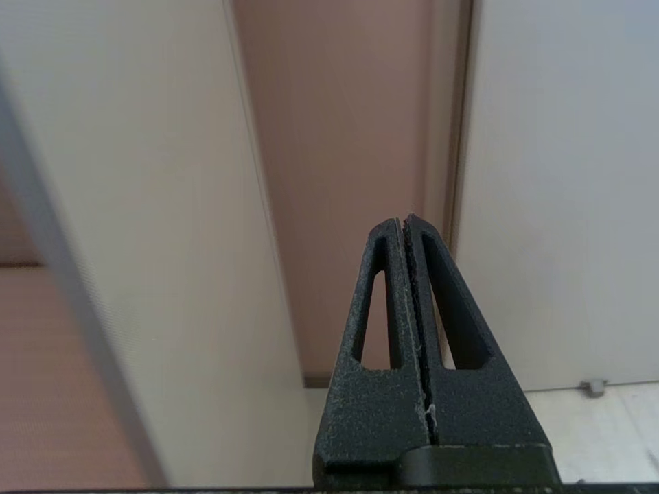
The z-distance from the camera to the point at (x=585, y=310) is seventy-five centimetres.
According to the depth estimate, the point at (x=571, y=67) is fifty-three centimetres from the camera.
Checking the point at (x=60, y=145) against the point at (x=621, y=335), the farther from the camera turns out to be the point at (x=621, y=335).
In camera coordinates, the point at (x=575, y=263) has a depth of seventy centimetres.
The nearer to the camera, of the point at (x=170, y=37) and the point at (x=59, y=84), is the point at (x=59, y=84).
